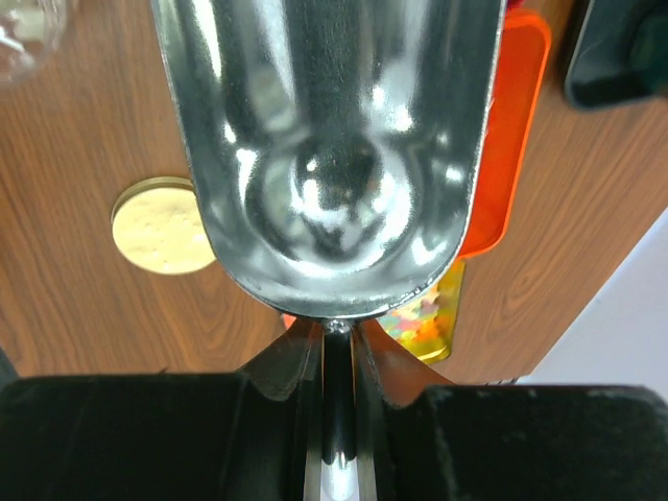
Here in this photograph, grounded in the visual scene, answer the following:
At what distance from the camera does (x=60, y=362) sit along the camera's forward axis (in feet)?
1.256

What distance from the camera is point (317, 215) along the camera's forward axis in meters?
0.085

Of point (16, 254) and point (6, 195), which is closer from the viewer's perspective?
point (6, 195)

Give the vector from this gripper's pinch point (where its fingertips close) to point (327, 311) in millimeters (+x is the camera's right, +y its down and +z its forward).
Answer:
(-2, -5, -51)

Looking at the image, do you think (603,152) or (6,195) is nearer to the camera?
(6,195)

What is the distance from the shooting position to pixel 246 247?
9.0cm

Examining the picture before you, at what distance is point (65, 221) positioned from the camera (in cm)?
29.0

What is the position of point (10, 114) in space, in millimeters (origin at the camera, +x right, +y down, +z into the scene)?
(-193, -83, 236)

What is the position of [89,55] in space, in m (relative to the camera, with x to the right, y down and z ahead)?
(-0.142, -0.113, 0.228)

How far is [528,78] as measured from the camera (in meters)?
0.258

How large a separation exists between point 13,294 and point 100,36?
0.219m

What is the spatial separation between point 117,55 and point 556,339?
0.679m

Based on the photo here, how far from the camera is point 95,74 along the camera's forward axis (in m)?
0.234

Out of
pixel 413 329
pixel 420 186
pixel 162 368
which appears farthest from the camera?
pixel 413 329

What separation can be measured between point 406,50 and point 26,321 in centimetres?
39.7

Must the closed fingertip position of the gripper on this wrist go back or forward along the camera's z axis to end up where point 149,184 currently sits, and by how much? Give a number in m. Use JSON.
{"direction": "forward", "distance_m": 0.135}

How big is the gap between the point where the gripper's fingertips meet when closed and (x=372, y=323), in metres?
0.036

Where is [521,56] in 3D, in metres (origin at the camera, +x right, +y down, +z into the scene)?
(0.112, -0.126, 0.255)

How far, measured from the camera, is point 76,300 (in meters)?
0.339

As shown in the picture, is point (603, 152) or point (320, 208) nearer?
point (320, 208)

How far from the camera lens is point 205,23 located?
69mm

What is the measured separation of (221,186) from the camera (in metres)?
0.084

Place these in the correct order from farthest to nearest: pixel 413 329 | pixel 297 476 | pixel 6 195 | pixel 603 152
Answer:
1. pixel 413 329
2. pixel 603 152
3. pixel 6 195
4. pixel 297 476

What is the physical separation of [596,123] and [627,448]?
0.416 metres

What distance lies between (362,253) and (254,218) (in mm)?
24

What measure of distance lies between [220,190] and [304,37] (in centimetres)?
3.4

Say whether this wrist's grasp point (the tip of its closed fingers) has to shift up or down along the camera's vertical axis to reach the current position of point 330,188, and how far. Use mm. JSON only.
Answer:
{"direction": "up", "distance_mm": 32}
